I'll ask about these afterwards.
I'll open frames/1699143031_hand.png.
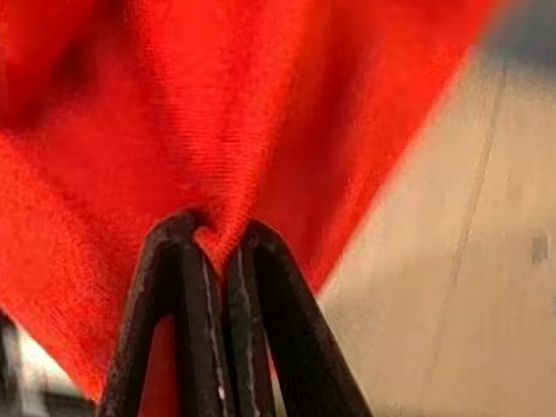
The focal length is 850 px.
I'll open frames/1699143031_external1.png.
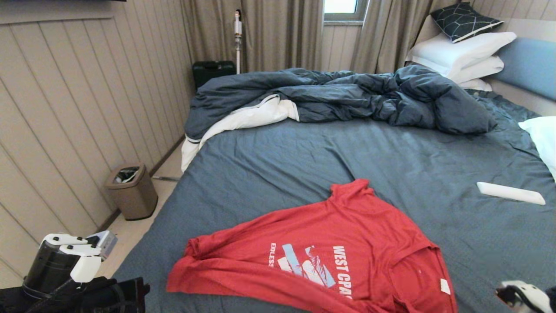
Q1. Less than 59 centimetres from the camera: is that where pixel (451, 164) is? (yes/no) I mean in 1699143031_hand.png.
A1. no

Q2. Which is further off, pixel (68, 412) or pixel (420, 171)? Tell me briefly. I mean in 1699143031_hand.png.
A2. Pixel (420, 171), by depth.

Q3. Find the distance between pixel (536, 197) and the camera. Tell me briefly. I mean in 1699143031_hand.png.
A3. Somewhere near 77.5 centimetres.

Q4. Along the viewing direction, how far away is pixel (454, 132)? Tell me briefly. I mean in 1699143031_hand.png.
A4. 76.3 centimetres from the camera.

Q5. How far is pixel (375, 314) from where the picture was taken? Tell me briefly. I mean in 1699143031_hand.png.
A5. 81.7 centimetres, roughly.

